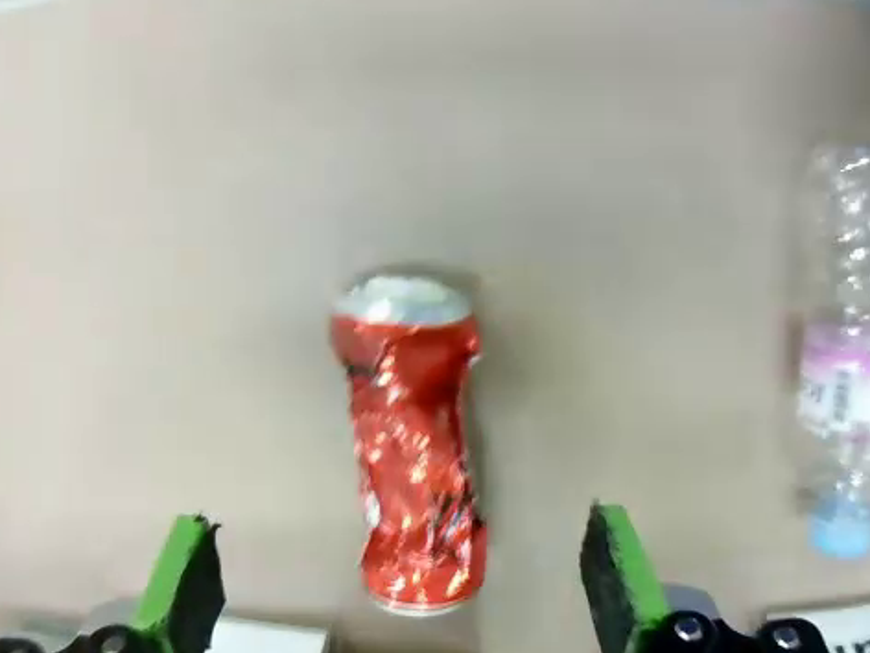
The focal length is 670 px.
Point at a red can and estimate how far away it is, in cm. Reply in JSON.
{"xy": [410, 443], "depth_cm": 24.0}
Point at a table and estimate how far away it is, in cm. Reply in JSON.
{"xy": [163, 172], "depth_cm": 26.7}
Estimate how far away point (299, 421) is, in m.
0.286
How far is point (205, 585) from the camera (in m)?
0.125
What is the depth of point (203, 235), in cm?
27.1
